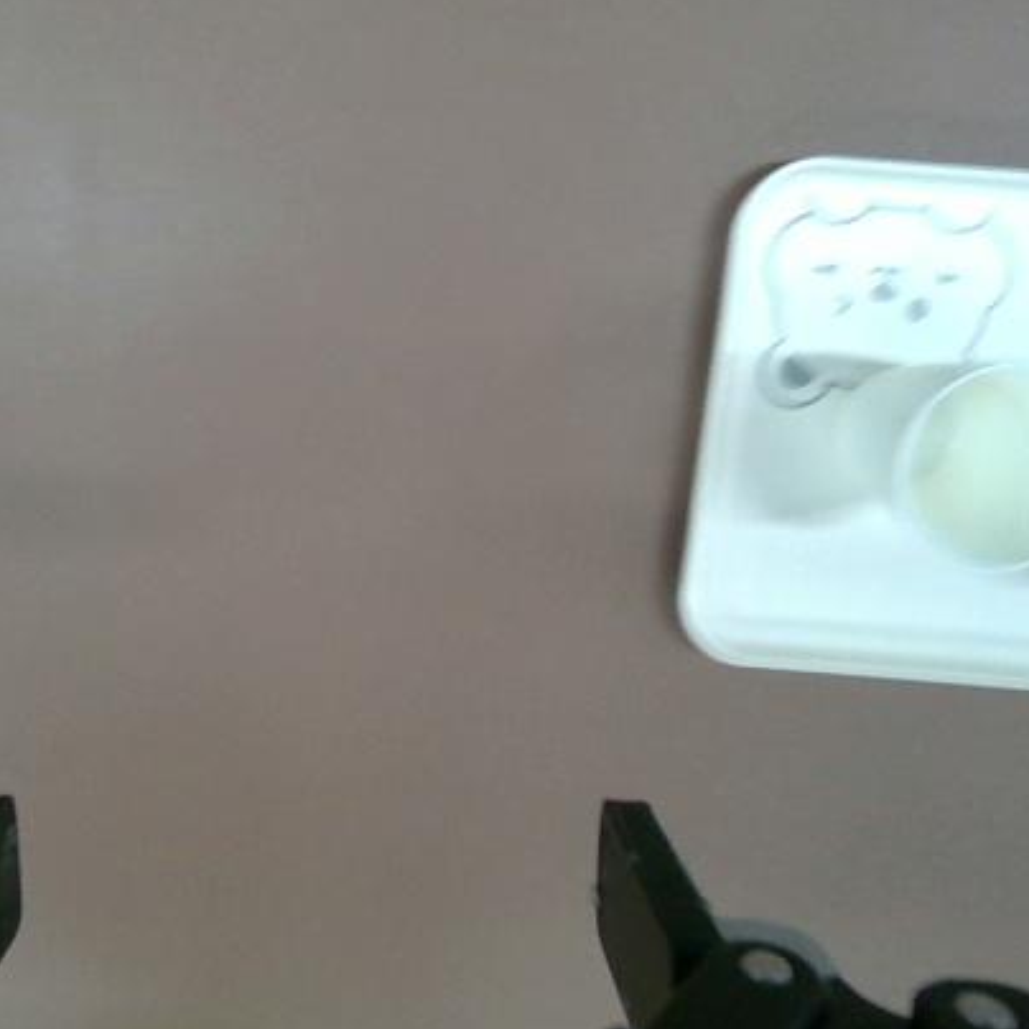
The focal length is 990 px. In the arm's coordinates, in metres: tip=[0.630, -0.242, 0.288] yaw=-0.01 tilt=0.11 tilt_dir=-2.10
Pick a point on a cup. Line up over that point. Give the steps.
Cup: pixel (992, 462)
Where the gripper would land: (381, 499)
Gap right in the image ≈ 0.265 m
Gap up in the image ≈ 0.015 m
Image right, in the arm's axes = (cos(yaw), sin(yaw)) = (cos(-0.01), sin(-0.01)) = (1.000, -0.010)
Image up, in the arm's axes = (-sin(yaw), cos(yaw)) = (0.010, 1.000)
Move = gap right × image right + gap up × image up = 0.265 × (1.000, -0.010) + 0.015 × (0.010, 1.000) = (0.265, 0.012) m
New position = tip + move = (0.630, -0.242) + (0.265, 0.012) = (0.895, -0.230) m
Distance to move = √(0.265² + 0.012²) = 0.265 m
Already lined up (within 0.02 m)? 0.265 ≥ 0.02, so no
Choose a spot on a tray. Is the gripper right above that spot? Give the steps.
Tray: pixel (867, 263)
Where the gripper would land: (381, 499)
Gap right in the image ≈ 0.209 m
Gap up in the image ≈ 0.100 m
Image right, in the arm's axes = (cos(yaw), sin(yaw)) = (cos(-0.01), sin(-0.01)) = (1.000, -0.010)
Image up, in the arm's axes = (-sin(yaw), cos(yaw)) = (0.010, 1.000)
Move = gap right × image right + gap up × image up = 0.209 × (1.000, -0.010) + 0.100 × (0.010, 1.000) = (0.210, 0.098) m
New position = tip + move = (0.630, -0.242) + (0.210, 0.098) = (0.840, -0.144) m
Distance to move = √(0.210² + 0.098²) = 0.232 m
Lined up (within 0.02 m)? 0.232 ≥ 0.02, so no
